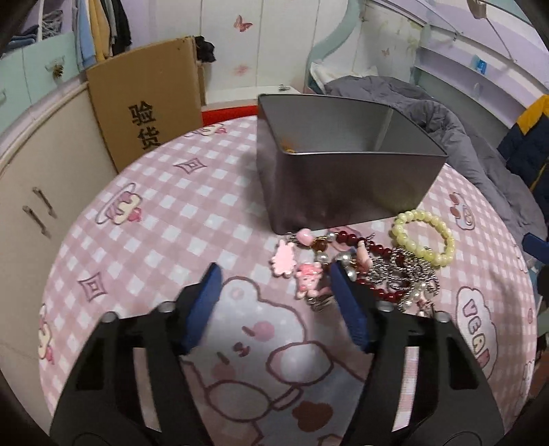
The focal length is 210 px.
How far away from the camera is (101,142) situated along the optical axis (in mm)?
648

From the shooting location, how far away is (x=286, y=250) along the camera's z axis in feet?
0.461

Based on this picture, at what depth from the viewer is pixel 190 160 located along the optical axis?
7.83 inches

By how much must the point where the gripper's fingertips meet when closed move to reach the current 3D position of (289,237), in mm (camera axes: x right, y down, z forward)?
(9, -17, 17)

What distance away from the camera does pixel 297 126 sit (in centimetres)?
18.4

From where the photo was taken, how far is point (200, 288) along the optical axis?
0.087 metres

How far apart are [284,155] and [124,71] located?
2.720ft

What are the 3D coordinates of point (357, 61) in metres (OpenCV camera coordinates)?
(0.654, -1.211, 1.305)

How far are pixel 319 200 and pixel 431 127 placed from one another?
1099 millimetres

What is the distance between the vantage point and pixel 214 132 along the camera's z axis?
0.236 meters

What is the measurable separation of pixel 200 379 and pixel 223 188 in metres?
0.145

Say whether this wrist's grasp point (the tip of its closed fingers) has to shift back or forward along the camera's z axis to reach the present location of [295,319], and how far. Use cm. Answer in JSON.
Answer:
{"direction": "back", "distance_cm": 2.0}

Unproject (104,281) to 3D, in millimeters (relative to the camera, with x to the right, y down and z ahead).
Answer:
(-122, 50, 109)

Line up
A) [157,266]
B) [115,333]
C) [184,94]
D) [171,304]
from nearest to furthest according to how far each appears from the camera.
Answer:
[115,333] → [171,304] → [157,266] → [184,94]

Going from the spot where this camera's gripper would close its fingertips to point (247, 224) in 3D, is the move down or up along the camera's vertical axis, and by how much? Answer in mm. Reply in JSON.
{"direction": "up", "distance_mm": 26}

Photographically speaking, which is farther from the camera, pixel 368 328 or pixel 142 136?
pixel 142 136

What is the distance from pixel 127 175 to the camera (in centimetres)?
18.1

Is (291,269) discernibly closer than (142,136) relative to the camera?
Yes

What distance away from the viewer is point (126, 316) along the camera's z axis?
9.8 centimetres

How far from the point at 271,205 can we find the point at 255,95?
4.239 ft

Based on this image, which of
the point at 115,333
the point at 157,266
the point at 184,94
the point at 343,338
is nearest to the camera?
the point at 115,333

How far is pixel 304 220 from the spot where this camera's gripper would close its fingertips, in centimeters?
3.7

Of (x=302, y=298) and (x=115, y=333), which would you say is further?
(x=302, y=298)

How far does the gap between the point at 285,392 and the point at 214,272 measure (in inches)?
3.02

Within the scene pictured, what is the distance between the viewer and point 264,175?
0.161 m

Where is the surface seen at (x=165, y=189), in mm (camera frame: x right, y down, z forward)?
(-98, -20, 171)

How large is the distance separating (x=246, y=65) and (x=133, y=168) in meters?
1.403
